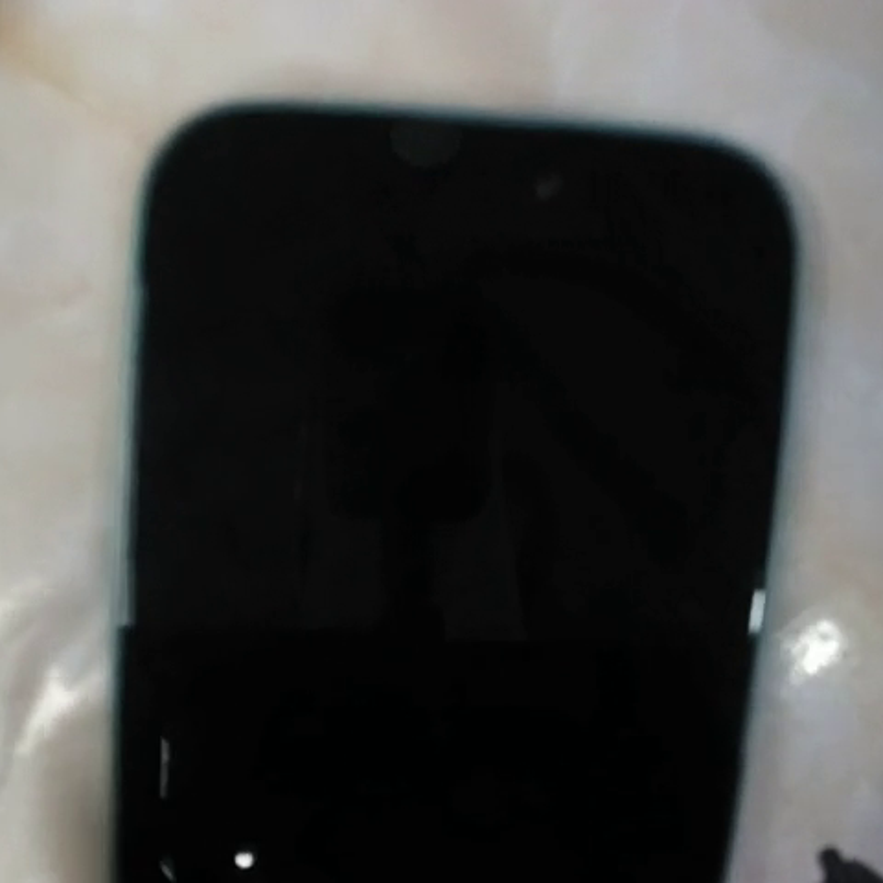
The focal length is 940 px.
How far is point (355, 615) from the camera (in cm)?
10.0
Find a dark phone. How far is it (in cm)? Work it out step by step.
Pixel: (462, 363)
Endpoints: (132, 490), (770, 521)
Apparent size = sqrt((770 - 132)**2 + (521 - 490)**2) = 639 px
Real size ~ 7.0 cm
Depth = focal length * real size / apparent size = 940 * 7.0 / 639 = 10.3 cm
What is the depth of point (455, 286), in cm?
9.7
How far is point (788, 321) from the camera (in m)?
0.096
